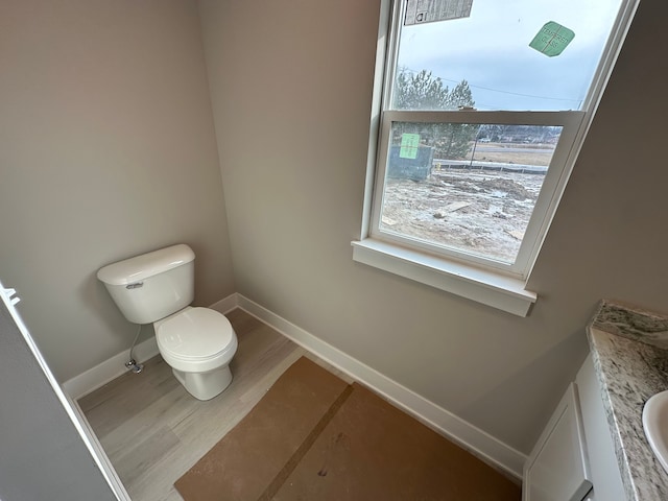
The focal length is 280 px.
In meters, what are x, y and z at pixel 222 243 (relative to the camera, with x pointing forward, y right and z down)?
(2.05, -0.81, -0.05)

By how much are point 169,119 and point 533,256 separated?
1.87 meters

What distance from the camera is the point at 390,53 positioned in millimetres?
1102

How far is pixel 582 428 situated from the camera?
2.71 ft

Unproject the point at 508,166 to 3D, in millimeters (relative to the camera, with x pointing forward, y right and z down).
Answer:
(1017, 633, -304)

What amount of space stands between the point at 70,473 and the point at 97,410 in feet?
4.33

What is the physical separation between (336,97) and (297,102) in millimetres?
217

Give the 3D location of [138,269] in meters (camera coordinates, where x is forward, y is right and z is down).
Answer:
(1.45, -1.01, 0.10)

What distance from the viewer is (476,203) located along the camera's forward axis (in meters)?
1.12

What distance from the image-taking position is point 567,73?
854 mm

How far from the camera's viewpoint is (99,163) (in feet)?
4.47

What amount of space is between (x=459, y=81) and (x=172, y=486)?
2000 mm

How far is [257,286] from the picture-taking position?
6.87 feet

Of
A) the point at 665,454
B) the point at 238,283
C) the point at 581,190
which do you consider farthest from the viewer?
the point at 238,283

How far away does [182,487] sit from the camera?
1.20 meters

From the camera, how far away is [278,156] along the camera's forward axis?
4.97ft

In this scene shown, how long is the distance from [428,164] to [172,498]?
176 centimetres

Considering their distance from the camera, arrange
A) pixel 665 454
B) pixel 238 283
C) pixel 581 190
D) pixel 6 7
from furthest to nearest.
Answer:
pixel 238 283 > pixel 6 7 > pixel 581 190 > pixel 665 454

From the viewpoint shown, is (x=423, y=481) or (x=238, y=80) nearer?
(x=423, y=481)

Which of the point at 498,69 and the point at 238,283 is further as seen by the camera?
the point at 238,283

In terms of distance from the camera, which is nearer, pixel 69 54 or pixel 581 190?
pixel 581 190

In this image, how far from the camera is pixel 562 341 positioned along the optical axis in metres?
1.02

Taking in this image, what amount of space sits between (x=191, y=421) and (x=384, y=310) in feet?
3.83
